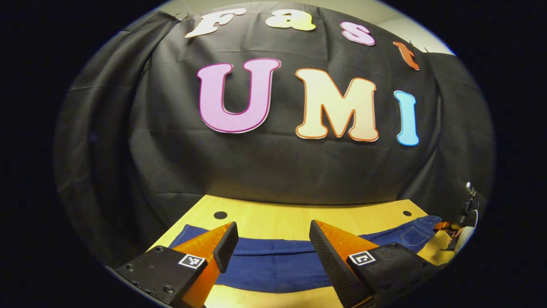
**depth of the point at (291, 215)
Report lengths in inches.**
21.1in.

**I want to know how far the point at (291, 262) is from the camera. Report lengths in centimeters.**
28.9cm.

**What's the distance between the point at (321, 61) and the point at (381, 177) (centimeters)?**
61.3cm.

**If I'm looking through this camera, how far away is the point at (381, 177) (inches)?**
21.4in.

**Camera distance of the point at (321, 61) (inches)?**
17.9in.

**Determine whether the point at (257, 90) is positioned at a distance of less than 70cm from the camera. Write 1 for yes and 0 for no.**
1

